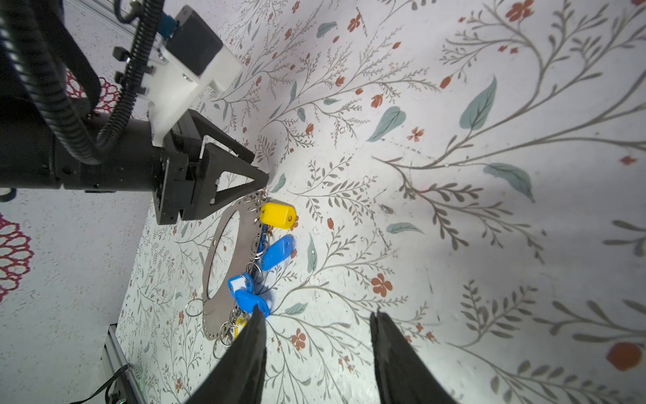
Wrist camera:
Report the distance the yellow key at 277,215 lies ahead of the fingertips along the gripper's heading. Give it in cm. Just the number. 13.7
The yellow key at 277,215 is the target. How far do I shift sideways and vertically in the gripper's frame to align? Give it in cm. left: 4.2 and down: 3.2
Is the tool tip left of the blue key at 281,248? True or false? False
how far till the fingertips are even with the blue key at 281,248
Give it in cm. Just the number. 11.2
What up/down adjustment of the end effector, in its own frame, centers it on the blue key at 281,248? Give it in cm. down: 5.3
